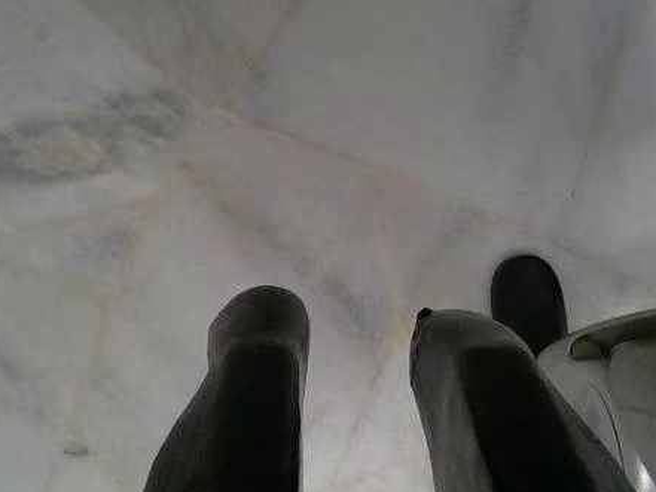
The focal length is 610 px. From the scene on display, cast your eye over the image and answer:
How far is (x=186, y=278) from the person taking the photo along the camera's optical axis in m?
0.683

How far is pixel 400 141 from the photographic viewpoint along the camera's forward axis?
0.648 m

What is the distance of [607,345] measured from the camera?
31.8 centimetres

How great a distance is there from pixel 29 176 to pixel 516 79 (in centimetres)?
55.6

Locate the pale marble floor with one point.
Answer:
(125, 127)

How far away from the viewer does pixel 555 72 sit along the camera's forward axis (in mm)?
630

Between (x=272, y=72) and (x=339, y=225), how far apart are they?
18.1 centimetres

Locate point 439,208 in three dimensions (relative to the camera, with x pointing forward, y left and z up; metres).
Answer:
(0.647, -0.117, 0.039)

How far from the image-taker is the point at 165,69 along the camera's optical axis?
2.211 ft

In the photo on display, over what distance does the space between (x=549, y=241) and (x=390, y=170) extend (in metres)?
0.180

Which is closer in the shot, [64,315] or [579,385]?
[579,385]

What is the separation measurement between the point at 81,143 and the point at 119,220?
0.327 ft

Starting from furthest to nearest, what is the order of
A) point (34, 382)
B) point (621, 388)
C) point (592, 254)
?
point (34, 382)
point (592, 254)
point (621, 388)

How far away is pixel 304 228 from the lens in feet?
2.179

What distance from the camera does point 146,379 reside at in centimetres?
69.5

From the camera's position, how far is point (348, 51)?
650 millimetres

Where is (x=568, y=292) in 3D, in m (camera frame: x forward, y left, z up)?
(0.637, -0.249, -0.048)
